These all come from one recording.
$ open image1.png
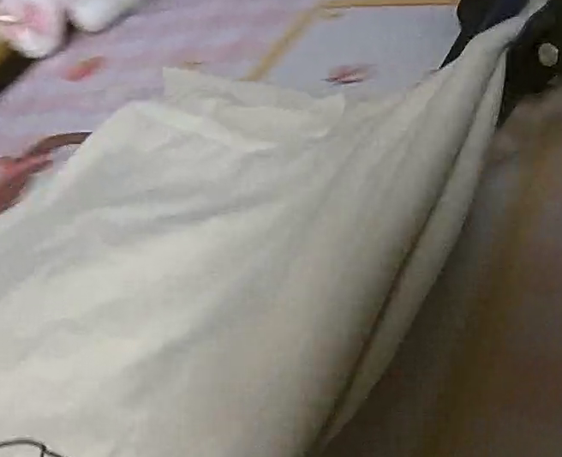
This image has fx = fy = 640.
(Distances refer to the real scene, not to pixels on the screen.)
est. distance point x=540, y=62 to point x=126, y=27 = 19 inches
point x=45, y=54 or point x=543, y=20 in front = point x=543, y=20
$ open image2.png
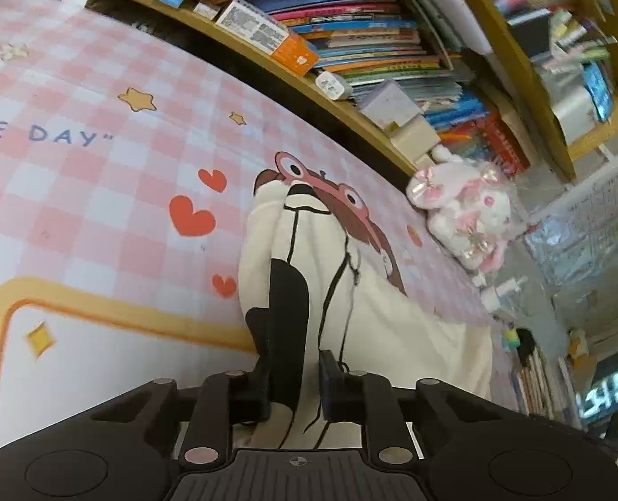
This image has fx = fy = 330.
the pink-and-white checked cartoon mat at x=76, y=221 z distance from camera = 6 inches
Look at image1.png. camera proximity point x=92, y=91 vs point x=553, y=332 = point x=553, y=332
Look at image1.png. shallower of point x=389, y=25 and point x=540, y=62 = point x=540, y=62
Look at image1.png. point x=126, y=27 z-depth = 23 inches
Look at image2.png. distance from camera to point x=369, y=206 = 16 inches
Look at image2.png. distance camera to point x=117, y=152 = 7 inches
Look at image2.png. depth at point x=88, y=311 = 5 inches
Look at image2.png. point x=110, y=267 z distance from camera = 6 inches
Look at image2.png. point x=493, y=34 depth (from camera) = 15 inches
